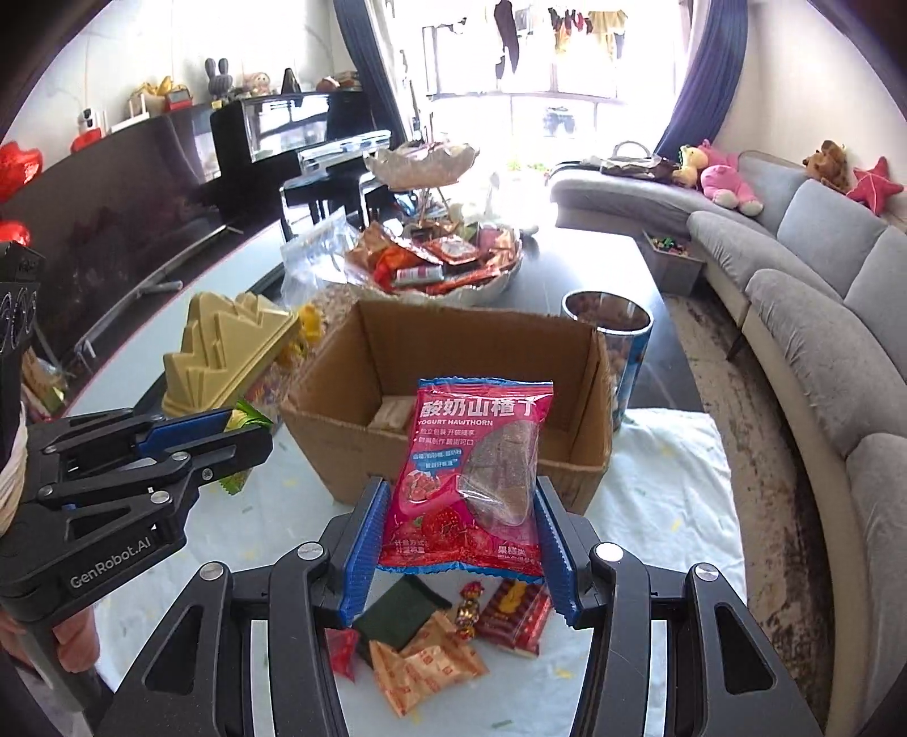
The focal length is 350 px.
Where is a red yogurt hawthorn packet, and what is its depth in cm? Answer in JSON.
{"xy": [461, 505], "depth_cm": 10.2}
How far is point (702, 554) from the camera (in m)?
0.255
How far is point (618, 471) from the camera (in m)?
0.339
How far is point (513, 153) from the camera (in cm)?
325.2
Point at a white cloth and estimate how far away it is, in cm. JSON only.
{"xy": [662, 502], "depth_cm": 30.6}
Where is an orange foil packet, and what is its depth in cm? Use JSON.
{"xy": [436, 661], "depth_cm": 19.7}
